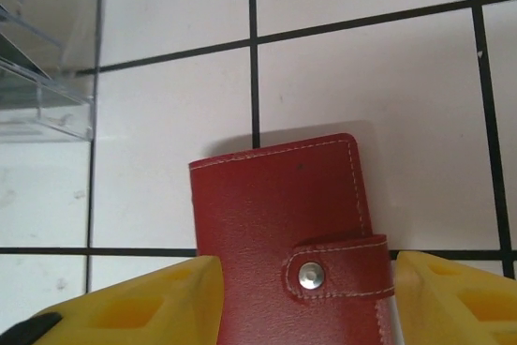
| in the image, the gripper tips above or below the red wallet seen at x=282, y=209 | Below. |
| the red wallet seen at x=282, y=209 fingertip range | 2 in. |
